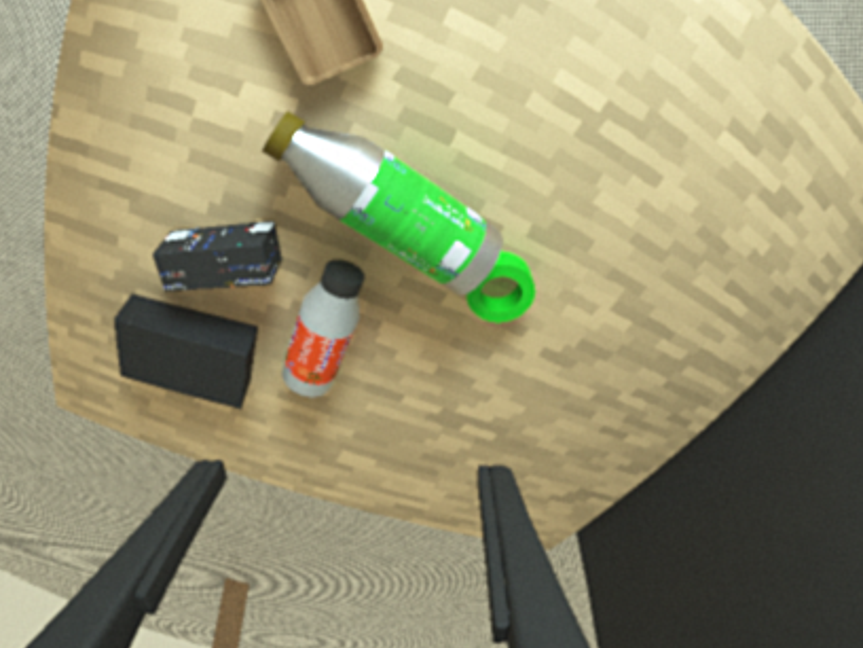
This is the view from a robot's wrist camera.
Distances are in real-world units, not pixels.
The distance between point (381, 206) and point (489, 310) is 13.0 centimetres.
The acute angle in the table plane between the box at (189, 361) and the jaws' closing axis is 21 deg.
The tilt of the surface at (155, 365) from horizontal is 0 deg.
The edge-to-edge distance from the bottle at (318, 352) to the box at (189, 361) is 2.9 centimetres.
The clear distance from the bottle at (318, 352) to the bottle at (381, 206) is 3.3 centimetres.
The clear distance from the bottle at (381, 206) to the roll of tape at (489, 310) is 1.0 centimetres.
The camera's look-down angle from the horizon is 52 deg.
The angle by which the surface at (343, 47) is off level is 1 deg.
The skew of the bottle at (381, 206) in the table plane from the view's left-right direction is 38 deg.
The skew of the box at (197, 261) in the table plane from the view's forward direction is 89 deg.
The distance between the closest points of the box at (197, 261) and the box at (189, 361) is 4.1 centimetres.
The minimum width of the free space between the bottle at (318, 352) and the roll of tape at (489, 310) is 7.5 centimetres.
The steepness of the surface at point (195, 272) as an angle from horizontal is 0 deg.
